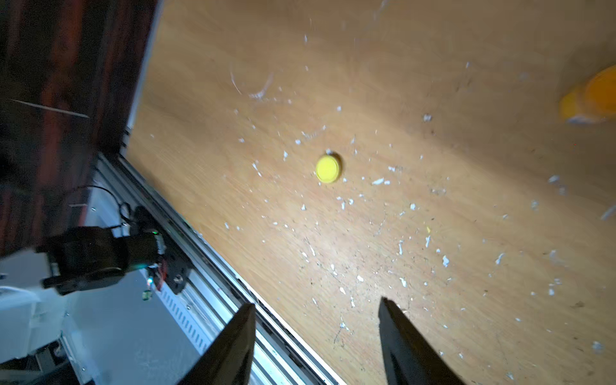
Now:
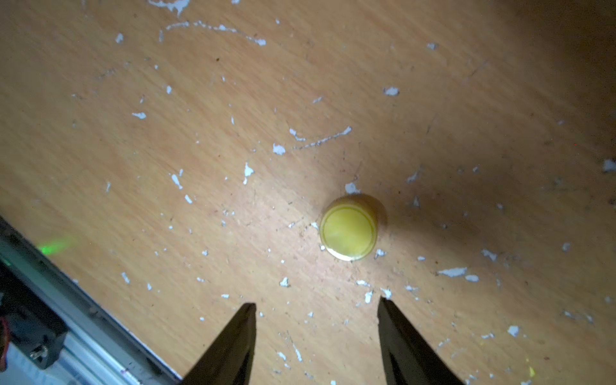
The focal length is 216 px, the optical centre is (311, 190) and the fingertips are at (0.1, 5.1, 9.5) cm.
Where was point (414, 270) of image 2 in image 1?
[361, 185]
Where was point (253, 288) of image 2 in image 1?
[289, 215]
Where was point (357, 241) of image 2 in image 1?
[331, 172]
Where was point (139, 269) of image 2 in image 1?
[234, 219]
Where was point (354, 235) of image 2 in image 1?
[329, 169]
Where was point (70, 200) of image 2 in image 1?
[206, 188]
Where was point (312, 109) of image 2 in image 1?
[310, 122]
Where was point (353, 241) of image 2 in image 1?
[329, 172]
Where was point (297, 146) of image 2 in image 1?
[305, 138]
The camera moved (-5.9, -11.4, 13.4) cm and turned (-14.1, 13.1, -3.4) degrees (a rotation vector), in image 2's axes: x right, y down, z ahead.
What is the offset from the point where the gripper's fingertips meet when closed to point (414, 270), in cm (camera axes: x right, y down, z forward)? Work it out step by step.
In image 1: (361, 185)
Lens distortion: small
Without the rotation = (361, 185) rotated by (14.1, -13.1, 3.4) degrees = (313, 133)
Disparity in y = 133 − 270 = -137 px
Pixels from centre = 133 − 190 = -57 px
Depth = (focal length × move down − pixels from centre × move ahead) / disparity = (216 × (-11.4) − (-57) × 13.4) / (-137) = (-2462.4 − (-763.8)) / (-137) = -1698.6 / (-137) = 12.4 cm
Right of the camera ≈ 5.9 cm
Down from the camera ≈ 4.3 cm
Offset = (right, down, depth) − fingertips = (5.9, 4.3, 12.4) − (0.1, 5.1, 9.5) = (5.8, -0.8, 2.9) cm
If I closed now, would that point be between the fingertips? no
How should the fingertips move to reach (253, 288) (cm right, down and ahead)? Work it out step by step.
In image 1: (289, 215)
Lens distortion: small
Without the rotation = (289, 215) rotated by (14.1, -13.1, 3.4) degrees = (237, 158)
Disparity in y = 158 − 288 = -130 px
Pixels from centre = 158 − 190 = -32 px
Depth = (focal length × move down − pixels from centre × move ahead) / disparity = (216 × (-11.4) − (-32) × 13.4) / (-130) = (-2462.4 − (-428.8)) / (-130) = -2033.6 / (-130) = 15.6 cm
Right of the camera ≈ -4.2 cm
Down from the camera ≈ 6.6 cm
Offset = (right, down, depth) − fingertips = (-4.2, 6.6, 15.6) − (0.1, 5.1, 9.5) = (-4.3, 1.5, 6.1) cm
If I closed now, would that point be between the fingertips? no
